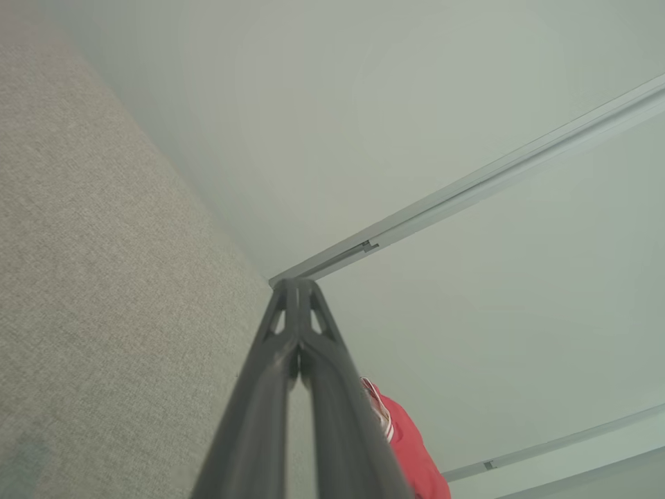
- Give an estimate of the distance between point (x=161, y=84) and point (x=134, y=100).
[a] 2.7 centimeters
[b] 1.2 centimeters
[c] 5.8 centimeters
- [c]
- Farther one, point (x=577, y=295) or point (x=161, y=84)?
[a] point (x=577, y=295)
[b] point (x=161, y=84)
- [a]
- how far is it point (x=624, y=308) to point (x=390, y=188)
[a] 146.5 centimeters
[b] 73.2 centimeters
- [b]
- What margin of depth does point (x=624, y=308) have over point (x=339, y=234)?
[a] 66.1 centimeters
[b] 16.2 centimeters
[c] 32.7 centimeters
[d] 8.0 centimeters
- [b]
- Depth reading at point (x=390, y=188)?
[a] 71.7 centimeters
[b] 157.2 centimeters
[c] 32.7 centimeters
[d] 14.9 centimeters
- [a]
- What distance is there between point (x=577, y=295) and point (x=127, y=307)?
[a] 38.2 centimeters
[b] 62.3 centimeters
[c] 101.7 centimeters
[d] 23.4 centimeters
- [c]
- Give me the range from the camera to point (x=127, y=307).
[a] 20.4 centimeters
[b] 31.7 centimeters
- [a]
